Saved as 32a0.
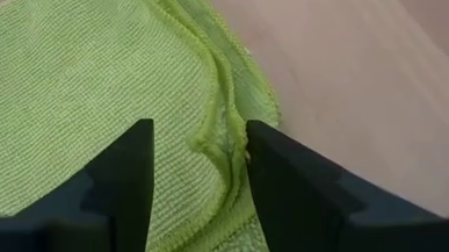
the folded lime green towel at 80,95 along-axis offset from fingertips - 5.9 centimeters
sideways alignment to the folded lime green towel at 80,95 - left by 5.2 centimeters
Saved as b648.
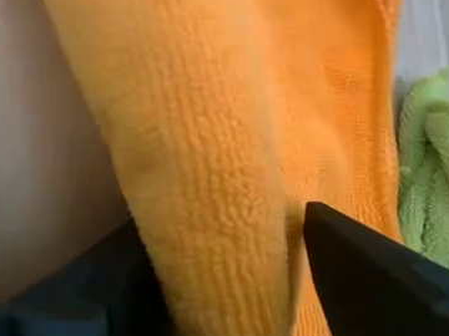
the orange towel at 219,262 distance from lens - 7.3 centimeters
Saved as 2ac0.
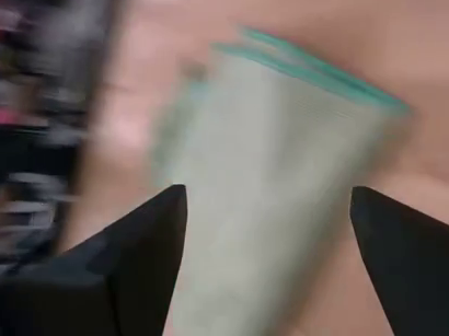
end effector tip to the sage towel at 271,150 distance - 12.3 centimeters
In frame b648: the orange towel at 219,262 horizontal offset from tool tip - left by 0.8 centimeters
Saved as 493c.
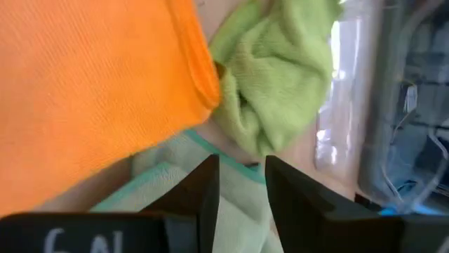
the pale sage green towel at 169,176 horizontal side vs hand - left
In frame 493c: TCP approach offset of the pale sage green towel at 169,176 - 4.1 centimeters
